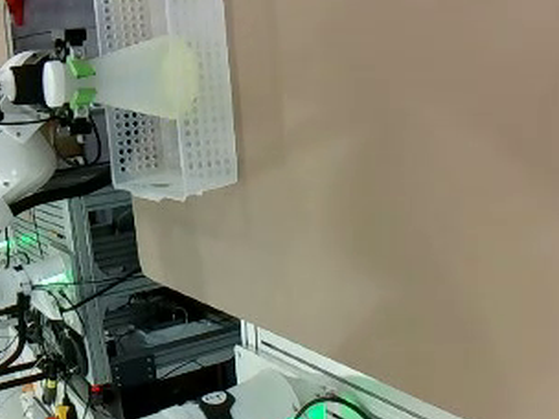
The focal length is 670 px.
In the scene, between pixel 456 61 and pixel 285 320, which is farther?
pixel 285 320

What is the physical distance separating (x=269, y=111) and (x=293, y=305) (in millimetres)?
204

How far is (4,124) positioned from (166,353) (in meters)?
1.383

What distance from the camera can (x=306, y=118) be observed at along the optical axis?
63.9 cm

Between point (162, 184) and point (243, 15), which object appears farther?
point (162, 184)

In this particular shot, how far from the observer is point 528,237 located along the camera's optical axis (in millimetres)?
450

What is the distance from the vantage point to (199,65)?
706 mm

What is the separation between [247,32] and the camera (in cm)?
69.7

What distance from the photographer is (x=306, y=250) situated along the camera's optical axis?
668mm

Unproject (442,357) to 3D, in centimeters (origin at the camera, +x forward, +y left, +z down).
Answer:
(53.0, -13.5, 11.7)

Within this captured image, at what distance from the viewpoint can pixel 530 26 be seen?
1.385 ft

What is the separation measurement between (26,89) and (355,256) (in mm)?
456

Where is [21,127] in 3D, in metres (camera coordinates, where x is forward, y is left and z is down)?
(0.826, 0.332, -0.113)

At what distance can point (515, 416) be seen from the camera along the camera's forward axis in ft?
1.545

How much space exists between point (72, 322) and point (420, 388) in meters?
1.496

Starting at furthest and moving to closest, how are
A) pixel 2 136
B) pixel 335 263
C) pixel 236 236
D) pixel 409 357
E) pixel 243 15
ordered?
pixel 2 136
pixel 236 236
pixel 243 15
pixel 335 263
pixel 409 357

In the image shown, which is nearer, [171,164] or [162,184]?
[162,184]

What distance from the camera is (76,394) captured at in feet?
6.356

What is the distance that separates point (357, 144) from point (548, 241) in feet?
0.670

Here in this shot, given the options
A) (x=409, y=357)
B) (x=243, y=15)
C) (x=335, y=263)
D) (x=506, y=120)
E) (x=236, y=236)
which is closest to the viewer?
(x=506, y=120)

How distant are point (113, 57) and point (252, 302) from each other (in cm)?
33.2

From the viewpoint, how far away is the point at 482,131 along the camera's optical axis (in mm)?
472

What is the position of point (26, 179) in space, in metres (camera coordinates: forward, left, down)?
(0.877, 0.345, -0.047)
